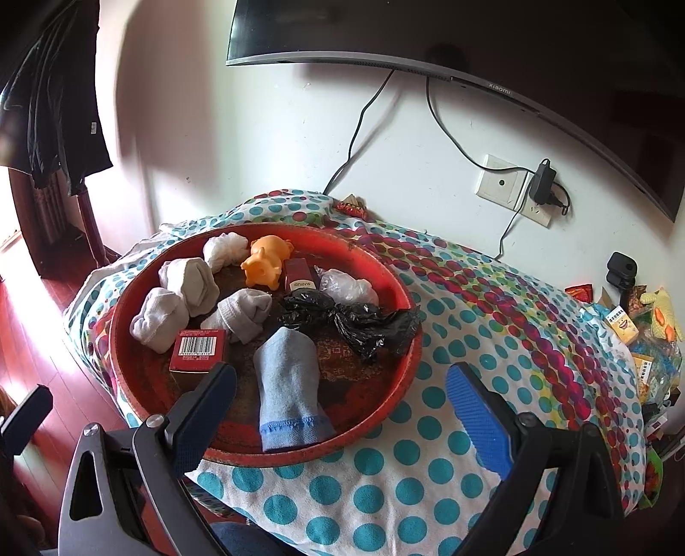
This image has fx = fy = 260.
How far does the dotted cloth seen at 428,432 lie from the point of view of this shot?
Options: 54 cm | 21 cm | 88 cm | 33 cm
21 cm
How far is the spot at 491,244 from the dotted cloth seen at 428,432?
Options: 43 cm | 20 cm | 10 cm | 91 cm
43 cm
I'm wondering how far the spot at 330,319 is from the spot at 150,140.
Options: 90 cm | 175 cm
90 cm
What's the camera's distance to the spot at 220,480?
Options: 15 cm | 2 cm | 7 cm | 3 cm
15 cm
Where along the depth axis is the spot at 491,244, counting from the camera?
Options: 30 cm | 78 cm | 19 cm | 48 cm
48 cm
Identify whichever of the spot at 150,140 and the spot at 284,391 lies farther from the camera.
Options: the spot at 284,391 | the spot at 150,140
the spot at 150,140
